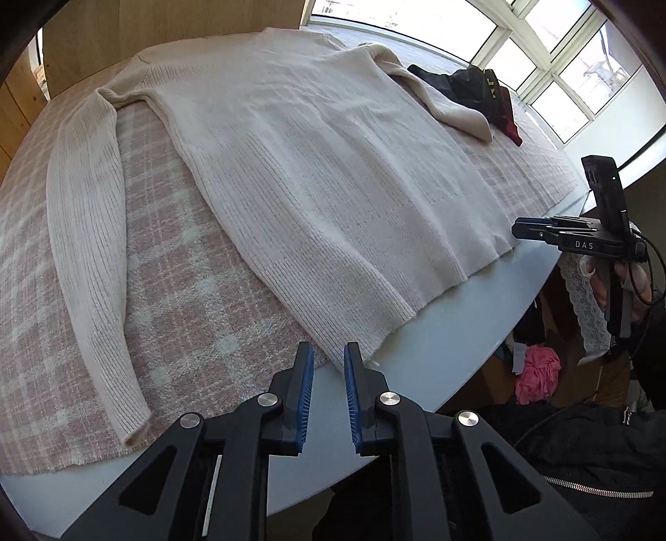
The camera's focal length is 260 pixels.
the spot at (259, 131)-the spot at (134, 324) closer to camera = The spot at (134, 324).
deeper object, the spot at (491, 217) vs the spot at (209, 207) = The spot at (491, 217).
deeper object, the spot at (318, 490) vs the spot at (205, 429) = The spot at (318, 490).
Euclidean distance the spot at (259, 131) to the spot at (134, 324) = 17.5 cm.
the spot at (381, 198) distance to camera = 19.3 cm.
